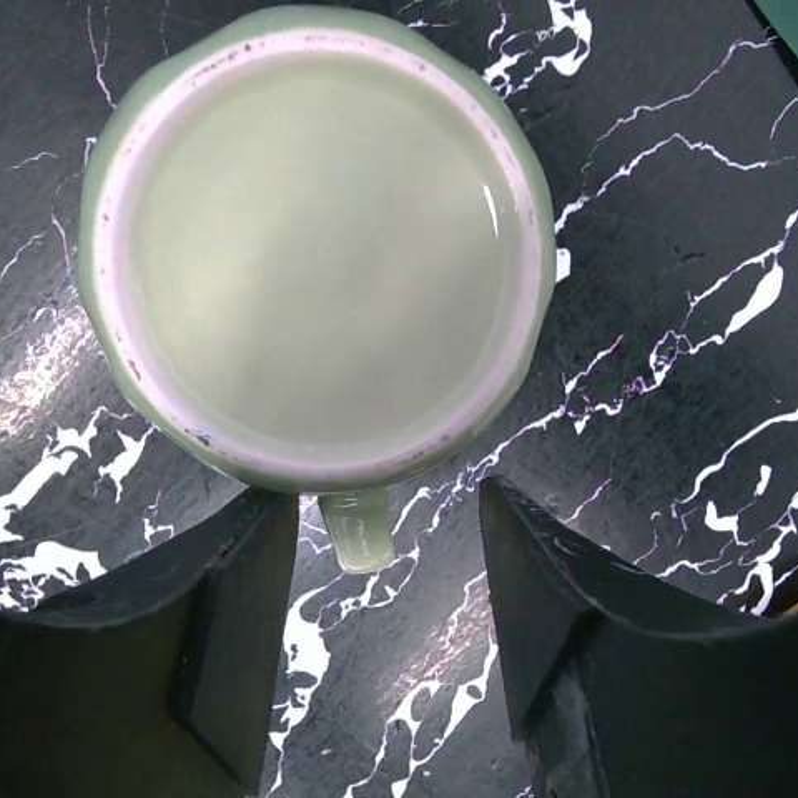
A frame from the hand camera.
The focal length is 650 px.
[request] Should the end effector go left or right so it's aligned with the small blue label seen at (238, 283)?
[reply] not in frame
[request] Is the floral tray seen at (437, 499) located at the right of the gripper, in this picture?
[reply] no floral tray visible
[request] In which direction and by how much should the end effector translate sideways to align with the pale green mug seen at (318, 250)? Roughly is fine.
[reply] left by 1 centimetre
